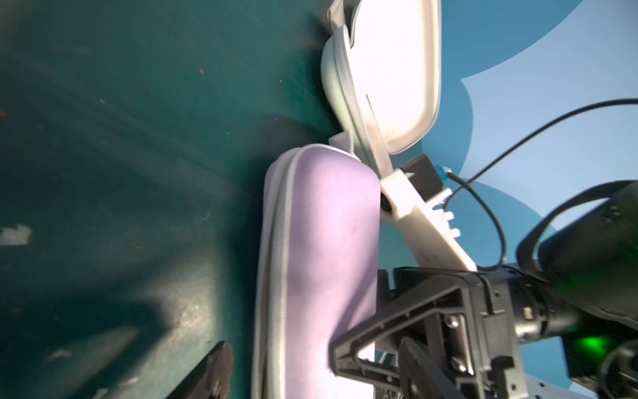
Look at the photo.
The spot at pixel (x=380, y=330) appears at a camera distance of 126 millimeters.
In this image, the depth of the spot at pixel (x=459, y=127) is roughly 511 millimeters.
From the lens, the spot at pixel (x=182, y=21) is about 97 millimeters away.
